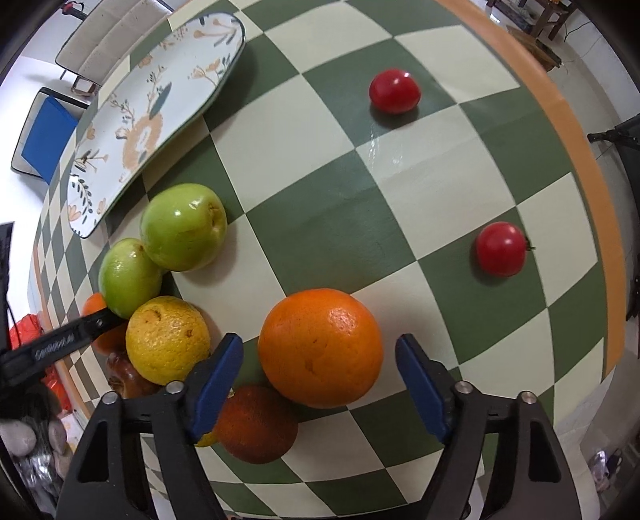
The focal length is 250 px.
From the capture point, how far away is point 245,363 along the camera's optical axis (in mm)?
154

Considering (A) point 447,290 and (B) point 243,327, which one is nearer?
(A) point 447,290

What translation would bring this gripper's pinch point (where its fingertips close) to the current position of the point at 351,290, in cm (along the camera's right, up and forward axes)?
(1.7, 2.7, 0.3)

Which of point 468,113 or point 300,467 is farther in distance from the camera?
point 300,467

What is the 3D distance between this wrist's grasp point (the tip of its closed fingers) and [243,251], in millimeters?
69

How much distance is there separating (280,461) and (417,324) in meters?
0.162

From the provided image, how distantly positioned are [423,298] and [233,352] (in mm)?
99

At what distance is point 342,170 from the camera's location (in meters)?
0.125

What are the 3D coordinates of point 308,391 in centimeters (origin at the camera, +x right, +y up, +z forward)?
(-0.4, -5.4, 10.3)

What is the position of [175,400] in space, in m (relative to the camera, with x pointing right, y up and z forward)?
(-0.048, -0.043, 0.064)

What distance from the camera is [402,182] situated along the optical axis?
0.390ft

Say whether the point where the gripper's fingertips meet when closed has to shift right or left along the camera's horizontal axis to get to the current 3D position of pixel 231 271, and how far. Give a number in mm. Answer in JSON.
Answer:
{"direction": "left", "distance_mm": 55}

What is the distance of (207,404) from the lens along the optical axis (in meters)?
0.071

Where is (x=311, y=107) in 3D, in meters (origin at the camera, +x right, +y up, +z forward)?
(-0.004, 0.098, 0.124)

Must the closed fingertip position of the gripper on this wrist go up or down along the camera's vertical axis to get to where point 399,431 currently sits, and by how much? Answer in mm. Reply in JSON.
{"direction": "down", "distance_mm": 71}

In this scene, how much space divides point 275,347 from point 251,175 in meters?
0.099

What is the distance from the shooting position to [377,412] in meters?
0.137

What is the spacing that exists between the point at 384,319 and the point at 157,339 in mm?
128

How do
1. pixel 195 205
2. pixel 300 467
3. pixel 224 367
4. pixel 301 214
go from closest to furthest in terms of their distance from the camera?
pixel 224 367 → pixel 195 205 → pixel 301 214 → pixel 300 467

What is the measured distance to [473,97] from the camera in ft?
0.326

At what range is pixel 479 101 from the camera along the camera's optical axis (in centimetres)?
9.9

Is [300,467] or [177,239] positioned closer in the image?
[177,239]

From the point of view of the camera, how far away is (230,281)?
14.9 cm

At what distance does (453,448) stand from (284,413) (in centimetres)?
10.9

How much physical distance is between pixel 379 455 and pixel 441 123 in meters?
0.223

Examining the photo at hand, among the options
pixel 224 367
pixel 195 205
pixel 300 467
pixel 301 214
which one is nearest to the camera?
pixel 224 367

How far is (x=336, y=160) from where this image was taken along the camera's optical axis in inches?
4.93
